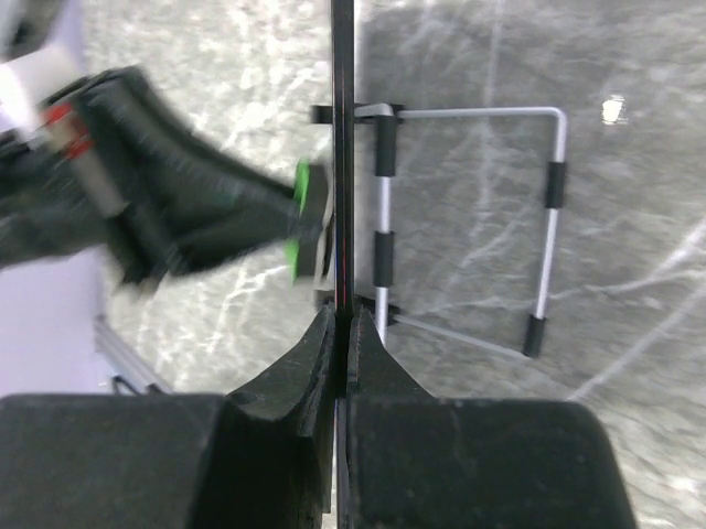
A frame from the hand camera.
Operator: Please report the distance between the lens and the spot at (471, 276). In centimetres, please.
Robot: 29.5 cm
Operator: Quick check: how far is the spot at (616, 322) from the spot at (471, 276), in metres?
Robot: 0.090 m
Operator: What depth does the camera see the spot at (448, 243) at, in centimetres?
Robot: 30.1 cm
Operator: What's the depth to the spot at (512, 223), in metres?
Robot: 0.270 m
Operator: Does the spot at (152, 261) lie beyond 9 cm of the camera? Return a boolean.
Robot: true
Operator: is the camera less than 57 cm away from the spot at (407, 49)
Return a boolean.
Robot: true
